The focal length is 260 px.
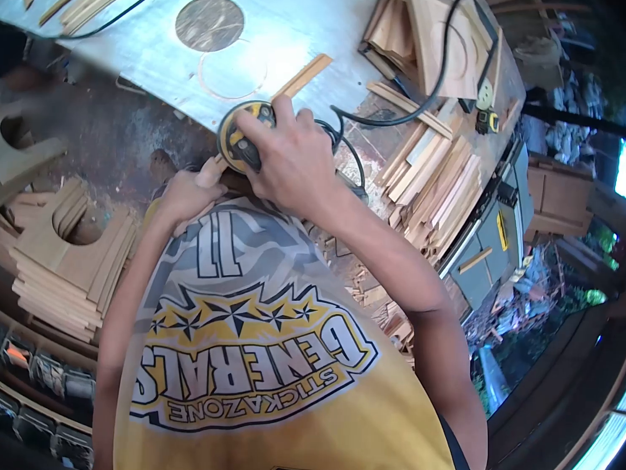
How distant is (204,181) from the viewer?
369 millimetres

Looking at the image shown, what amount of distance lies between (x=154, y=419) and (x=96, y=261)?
939 mm

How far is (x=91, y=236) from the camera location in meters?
0.988

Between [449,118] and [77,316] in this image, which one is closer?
[449,118]

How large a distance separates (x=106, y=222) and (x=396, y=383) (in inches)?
53.88

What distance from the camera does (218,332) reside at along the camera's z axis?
21.0 centimetres

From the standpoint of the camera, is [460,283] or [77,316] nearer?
[77,316]

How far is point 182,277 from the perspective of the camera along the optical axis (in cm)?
26.2

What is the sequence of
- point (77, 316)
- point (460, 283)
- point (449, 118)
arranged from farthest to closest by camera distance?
1. point (460, 283)
2. point (77, 316)
3. point (449, 118)

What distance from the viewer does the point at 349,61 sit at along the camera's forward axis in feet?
1.323

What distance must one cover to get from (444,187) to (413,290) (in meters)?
0.340

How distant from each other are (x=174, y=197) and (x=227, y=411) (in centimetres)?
29.8

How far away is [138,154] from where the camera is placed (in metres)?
0.961

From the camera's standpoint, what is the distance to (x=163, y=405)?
0.136 m

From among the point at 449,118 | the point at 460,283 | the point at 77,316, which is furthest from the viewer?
the point at 460,283

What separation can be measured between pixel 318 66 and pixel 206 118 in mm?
208

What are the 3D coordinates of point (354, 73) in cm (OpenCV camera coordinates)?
(8.8, -30.4, 41.9)

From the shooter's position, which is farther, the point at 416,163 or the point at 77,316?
the point at 77,316

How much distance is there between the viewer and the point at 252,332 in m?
0.228

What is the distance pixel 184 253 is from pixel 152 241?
62 millimetres

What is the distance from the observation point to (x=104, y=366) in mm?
208

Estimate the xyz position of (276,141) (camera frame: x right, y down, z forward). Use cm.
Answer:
(-3.5, -9.4, 24.6)

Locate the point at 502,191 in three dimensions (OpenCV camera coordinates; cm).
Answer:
(73.7, -17.1, 78.7)
